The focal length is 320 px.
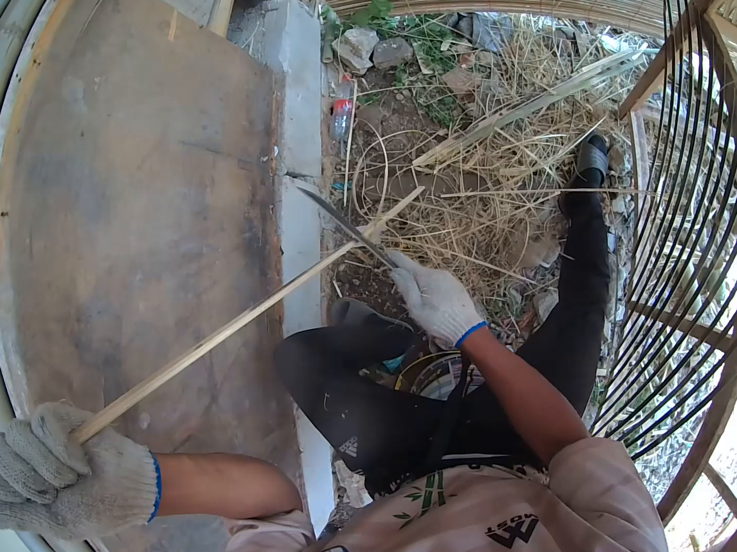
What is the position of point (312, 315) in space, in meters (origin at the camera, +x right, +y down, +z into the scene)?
(-0.157, 0.112, 0.876)

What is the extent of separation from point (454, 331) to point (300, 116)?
0.696 m

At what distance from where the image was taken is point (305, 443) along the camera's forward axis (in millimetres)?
786

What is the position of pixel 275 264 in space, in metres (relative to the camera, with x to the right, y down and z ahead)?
(-0.215, -0.027, 0.711)

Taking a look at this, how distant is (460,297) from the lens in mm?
441

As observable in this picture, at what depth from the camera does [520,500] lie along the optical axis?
0.801 feet

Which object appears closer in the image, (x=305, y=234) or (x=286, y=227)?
(x=286, y=227)

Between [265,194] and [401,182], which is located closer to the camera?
[265,194]

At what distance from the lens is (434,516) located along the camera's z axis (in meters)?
0.266

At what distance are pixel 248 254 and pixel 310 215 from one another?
0.256 m

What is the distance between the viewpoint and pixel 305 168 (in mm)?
825

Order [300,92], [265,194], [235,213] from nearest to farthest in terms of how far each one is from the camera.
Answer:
[235,213], [265,194], [300,92]

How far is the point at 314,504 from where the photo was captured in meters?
0.803

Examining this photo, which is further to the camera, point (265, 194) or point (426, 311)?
point (265, 194)

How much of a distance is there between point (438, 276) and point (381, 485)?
380 mm

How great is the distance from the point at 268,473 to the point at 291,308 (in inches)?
20.20

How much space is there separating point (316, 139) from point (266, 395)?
2.340 feet

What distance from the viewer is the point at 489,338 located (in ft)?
1.317

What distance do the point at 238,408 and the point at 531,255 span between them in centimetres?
79.8

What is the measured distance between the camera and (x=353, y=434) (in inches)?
19.43

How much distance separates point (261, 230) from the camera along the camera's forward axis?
67.6cm

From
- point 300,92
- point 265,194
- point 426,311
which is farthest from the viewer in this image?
point 300,92

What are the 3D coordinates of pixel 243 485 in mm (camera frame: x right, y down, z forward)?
(-115, 201, 235)
